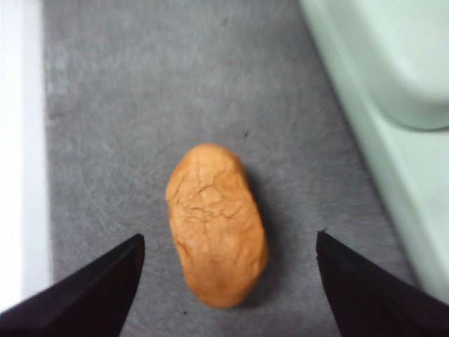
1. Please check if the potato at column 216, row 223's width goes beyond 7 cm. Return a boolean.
false
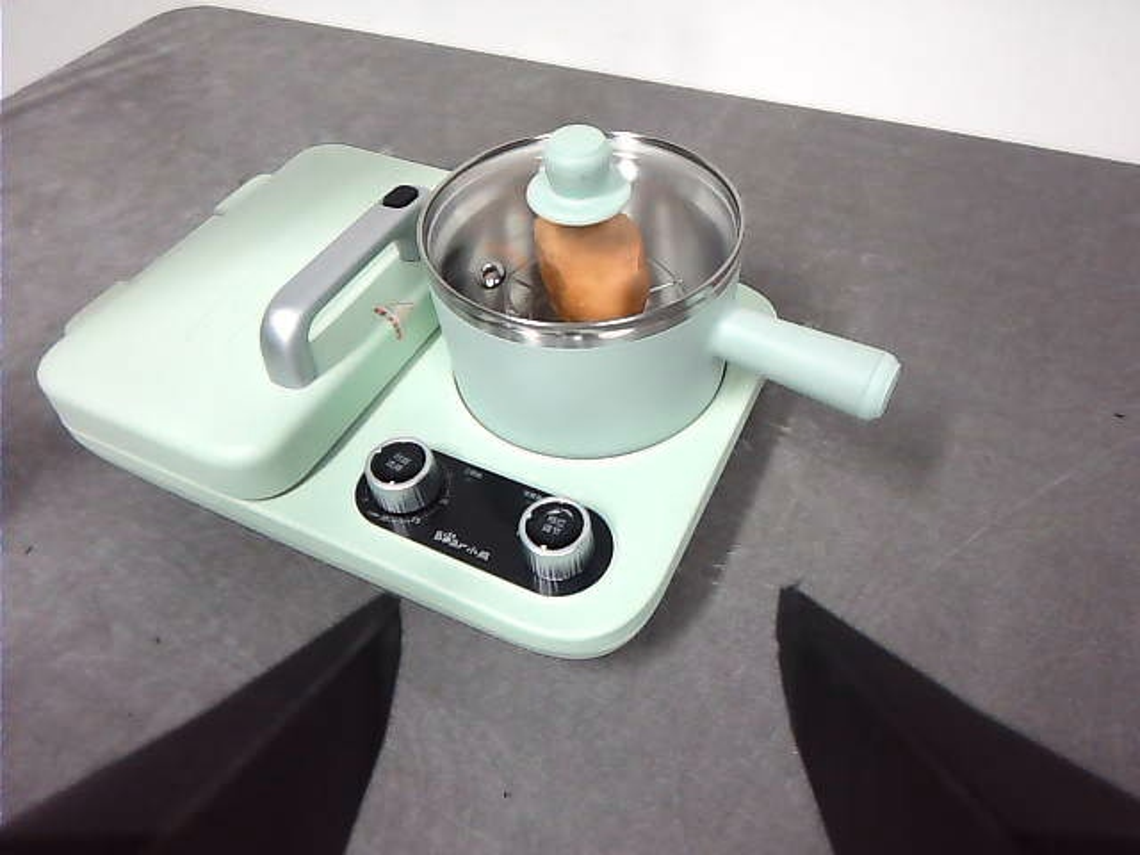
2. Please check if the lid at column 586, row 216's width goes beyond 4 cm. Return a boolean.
true
